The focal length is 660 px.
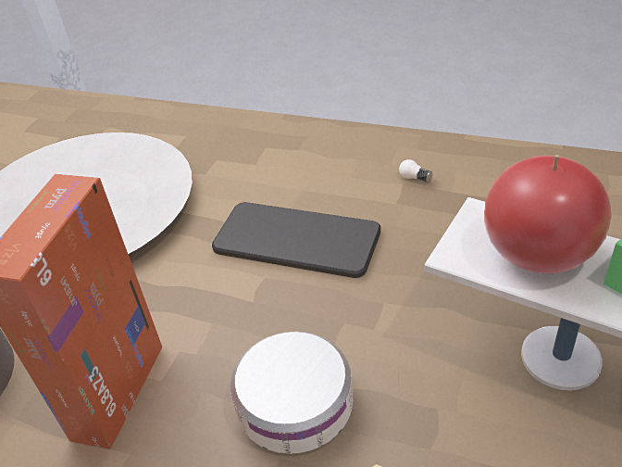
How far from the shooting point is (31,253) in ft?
1.220

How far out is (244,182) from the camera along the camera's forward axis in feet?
2.275

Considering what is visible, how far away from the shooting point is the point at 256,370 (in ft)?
1.536

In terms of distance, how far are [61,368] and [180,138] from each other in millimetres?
407

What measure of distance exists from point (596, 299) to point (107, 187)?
49.4cm

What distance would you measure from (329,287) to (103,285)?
0.203 meters

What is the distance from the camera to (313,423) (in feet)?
1.428

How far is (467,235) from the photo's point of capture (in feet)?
1.526

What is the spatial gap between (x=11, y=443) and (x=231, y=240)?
244 millimetres

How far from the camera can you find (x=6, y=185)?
702 mm

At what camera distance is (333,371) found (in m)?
0.462

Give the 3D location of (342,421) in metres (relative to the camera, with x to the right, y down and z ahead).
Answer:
(0.022, 0.129, 0.457)

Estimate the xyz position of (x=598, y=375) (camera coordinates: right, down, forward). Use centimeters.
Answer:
(20.6, 10.2, 47.7)

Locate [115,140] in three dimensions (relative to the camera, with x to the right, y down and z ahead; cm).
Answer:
(-22.0, -10.5, 74.5)

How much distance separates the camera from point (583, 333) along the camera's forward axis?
511 mm

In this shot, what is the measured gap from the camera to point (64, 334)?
0.401 m
